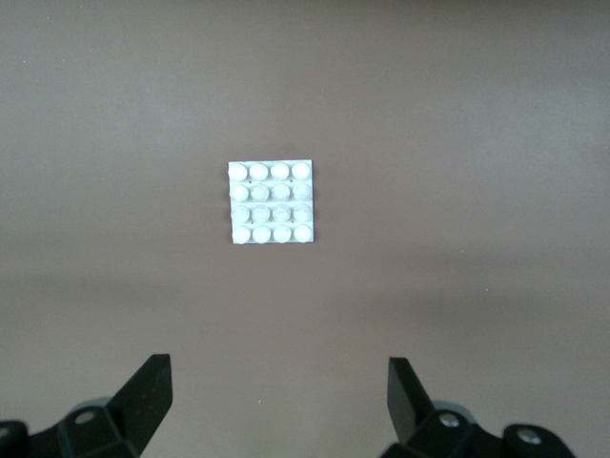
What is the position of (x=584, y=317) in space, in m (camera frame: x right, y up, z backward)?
(0.458, -0.143, -0.603)

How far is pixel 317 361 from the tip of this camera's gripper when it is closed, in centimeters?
48.9

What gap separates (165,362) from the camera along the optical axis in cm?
14.7

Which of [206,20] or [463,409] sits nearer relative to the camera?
[206,20]

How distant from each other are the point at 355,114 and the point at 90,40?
408mm

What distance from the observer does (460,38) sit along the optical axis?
1.744ft

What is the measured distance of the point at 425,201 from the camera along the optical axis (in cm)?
57.4

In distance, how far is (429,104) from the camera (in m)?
0.548

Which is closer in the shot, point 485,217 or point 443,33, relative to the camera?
point 443,33

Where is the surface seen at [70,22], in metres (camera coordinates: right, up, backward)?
(-0.347, 0.304, -0.535)

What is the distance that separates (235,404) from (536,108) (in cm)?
68.1

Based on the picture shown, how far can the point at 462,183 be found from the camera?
568 mm

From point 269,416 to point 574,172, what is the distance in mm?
639

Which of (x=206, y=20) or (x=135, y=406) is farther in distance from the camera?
(x=206, y=20)

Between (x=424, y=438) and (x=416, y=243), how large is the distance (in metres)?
0.511

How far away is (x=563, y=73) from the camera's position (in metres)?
0.538

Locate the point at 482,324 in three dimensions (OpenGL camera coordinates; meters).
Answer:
(0.291, -0.156, -0.608)

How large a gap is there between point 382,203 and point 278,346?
0.961 feet

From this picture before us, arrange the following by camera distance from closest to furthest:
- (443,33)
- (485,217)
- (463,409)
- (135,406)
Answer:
(135,406), (443,33), (485,217), (463,409)

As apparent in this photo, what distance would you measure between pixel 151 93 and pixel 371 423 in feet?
2.142

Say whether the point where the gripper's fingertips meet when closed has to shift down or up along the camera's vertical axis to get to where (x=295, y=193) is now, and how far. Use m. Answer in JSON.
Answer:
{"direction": "up", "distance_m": 0.117}

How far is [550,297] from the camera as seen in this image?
598mm

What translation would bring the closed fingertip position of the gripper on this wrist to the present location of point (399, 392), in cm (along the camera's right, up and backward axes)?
(4.3, 0.3, 3.5)

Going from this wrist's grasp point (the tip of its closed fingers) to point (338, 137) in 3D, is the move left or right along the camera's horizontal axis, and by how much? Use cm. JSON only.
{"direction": "right", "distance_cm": 5.8}

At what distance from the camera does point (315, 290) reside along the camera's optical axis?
60.2cm

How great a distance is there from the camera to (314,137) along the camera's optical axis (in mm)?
560

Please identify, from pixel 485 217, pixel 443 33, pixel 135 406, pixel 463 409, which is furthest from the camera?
pixel 463 409
